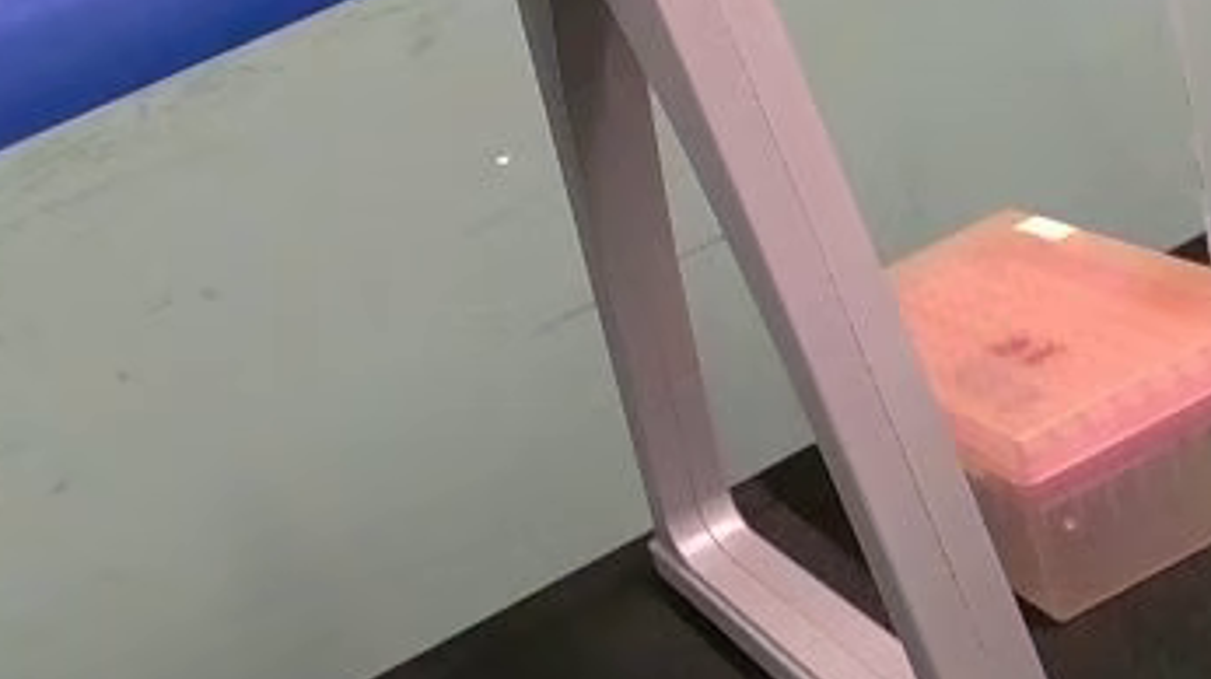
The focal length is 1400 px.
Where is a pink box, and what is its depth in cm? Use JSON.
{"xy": [1097, 397], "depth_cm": 29.6}
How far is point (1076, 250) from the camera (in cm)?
34.1
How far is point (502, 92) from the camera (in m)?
0.643
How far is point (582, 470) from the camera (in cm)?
72.4
